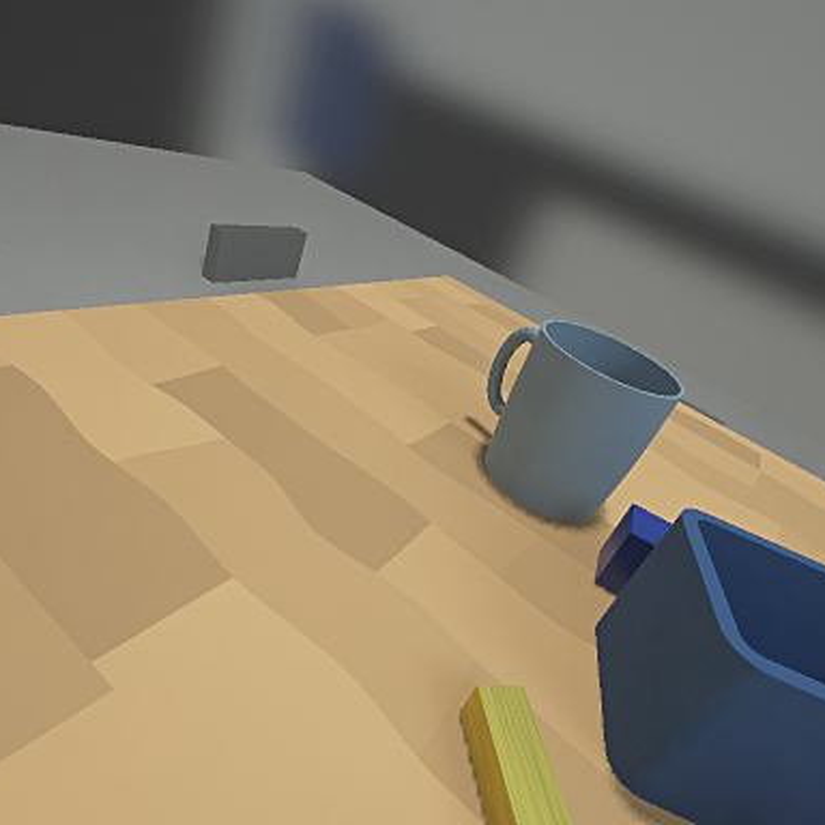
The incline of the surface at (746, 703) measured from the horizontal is 90°.
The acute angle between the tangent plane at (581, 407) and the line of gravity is 1°.
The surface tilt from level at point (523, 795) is 1°.
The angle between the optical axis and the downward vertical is 62°.
